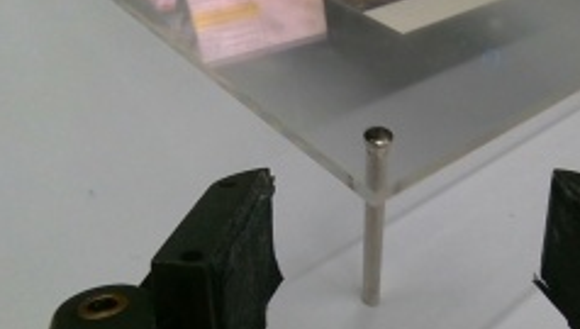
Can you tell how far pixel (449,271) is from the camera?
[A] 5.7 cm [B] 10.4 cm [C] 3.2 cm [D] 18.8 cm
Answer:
D
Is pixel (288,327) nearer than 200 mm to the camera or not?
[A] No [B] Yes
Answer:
B
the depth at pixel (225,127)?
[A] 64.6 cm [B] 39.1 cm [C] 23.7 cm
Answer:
C
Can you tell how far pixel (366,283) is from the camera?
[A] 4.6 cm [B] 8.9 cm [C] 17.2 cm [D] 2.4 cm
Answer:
C
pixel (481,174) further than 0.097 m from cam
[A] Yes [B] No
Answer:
A
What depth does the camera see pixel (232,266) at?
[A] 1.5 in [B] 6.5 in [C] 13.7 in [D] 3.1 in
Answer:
D
